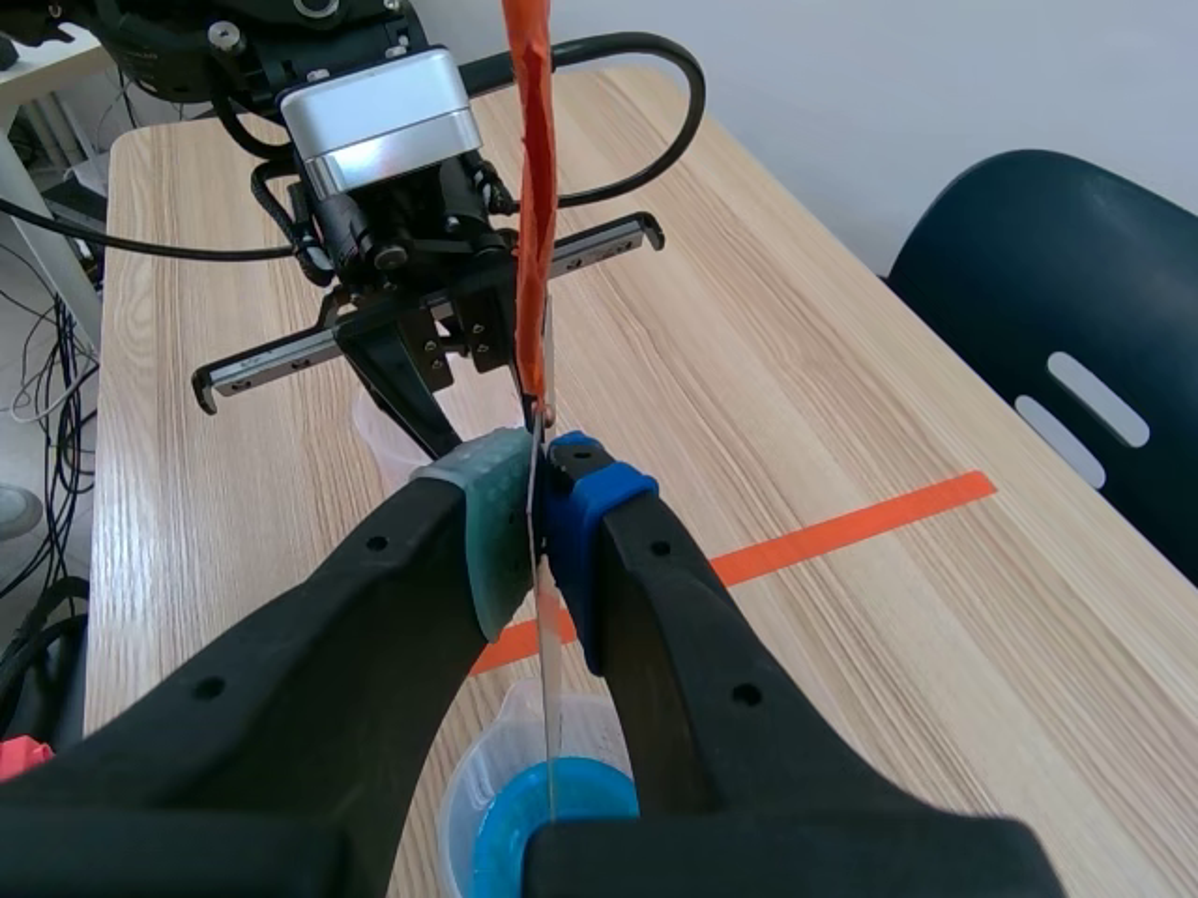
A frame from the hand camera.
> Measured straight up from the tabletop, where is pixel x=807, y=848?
Pixel x=807, y=848 is 0.319 metres above the tabletop.
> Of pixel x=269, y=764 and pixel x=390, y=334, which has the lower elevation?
Of pixel x=269, y=764 and pixel x=390, y=334, pixel x=390, y=334 is lower.
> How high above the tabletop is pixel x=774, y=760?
Pixel x=774, y=760 is 0.307 metres above the tabletop.
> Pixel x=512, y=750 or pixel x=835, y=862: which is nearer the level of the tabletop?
Of pixel x=512, y=750 and pixel x=835, y=862, pixel x=512, y=750 is lower.
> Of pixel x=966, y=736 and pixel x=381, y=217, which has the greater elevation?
The one that's higher is pixel x=381, y=217.
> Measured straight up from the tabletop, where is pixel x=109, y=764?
Relative to the tabletop, the height of pixel x=109, y=764 is 0.309 metres.
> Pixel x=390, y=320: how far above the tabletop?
Measured up from the tabletop, pixel x=390, y=320 is at 0.203 metres.
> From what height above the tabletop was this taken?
The camera is 0.369 metres above the tabletop.
